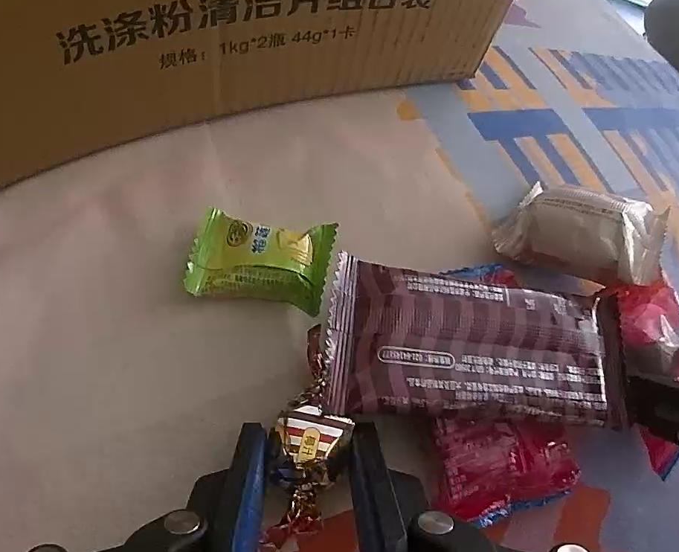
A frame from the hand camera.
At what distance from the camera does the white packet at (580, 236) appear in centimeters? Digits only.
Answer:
13.6
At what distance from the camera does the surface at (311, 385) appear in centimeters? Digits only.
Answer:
12.8
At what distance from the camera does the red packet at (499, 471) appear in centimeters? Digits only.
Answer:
11.3
